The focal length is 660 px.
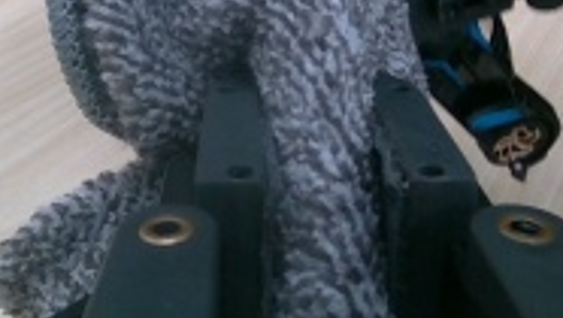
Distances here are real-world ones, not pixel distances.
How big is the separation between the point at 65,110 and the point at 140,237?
220 mm

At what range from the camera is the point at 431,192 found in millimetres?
77

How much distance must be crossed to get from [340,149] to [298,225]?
0.012 m

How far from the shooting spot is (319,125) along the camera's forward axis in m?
0.090

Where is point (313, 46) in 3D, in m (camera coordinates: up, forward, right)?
(0.016, 0.093, 0.004)

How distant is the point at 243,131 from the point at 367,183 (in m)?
0.018

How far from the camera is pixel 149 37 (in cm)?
9.9

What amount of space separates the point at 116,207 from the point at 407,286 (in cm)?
5.4

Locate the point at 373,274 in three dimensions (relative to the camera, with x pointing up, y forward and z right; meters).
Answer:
(-0.014, 0.085, 0.011)

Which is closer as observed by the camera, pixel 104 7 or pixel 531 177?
pixel 104 7

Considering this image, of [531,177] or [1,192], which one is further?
[531,177]

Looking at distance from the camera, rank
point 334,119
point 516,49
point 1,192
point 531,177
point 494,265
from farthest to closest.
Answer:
point 516,49
point 531,177
point 1,192
point 334,119
point 494,265

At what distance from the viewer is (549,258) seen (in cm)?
7.0

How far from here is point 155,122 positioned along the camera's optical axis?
0.102 meters

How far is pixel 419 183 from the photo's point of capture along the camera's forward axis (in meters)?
0.077

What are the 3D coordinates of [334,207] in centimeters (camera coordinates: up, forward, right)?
(-0.6, 8.7, 0.7)

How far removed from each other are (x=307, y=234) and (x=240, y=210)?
1.2 centimetres

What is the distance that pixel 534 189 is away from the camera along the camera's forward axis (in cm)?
33.0

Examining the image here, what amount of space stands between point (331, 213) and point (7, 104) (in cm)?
21.8

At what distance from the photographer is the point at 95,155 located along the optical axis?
26.3 centimetres

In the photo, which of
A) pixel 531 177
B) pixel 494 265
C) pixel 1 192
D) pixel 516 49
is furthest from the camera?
pixel 516 49

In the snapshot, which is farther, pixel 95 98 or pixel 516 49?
pixel 516 49

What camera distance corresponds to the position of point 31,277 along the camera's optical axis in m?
0.115
